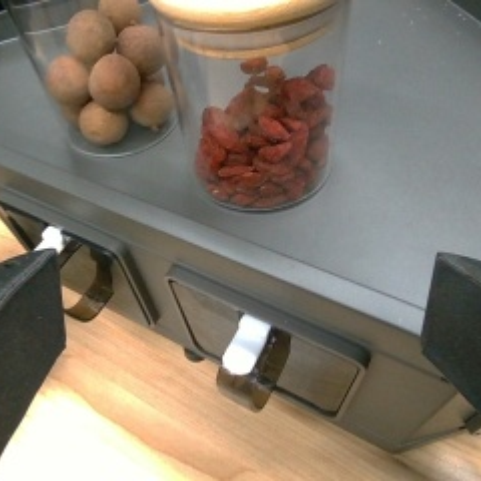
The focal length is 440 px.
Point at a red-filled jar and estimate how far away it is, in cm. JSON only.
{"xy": [253, 49], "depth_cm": 12.6}
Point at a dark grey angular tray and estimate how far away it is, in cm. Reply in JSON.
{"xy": [479, 173], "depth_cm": 18.0}
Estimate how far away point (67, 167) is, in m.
0.216
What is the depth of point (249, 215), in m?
0.183
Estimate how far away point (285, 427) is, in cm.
24.6
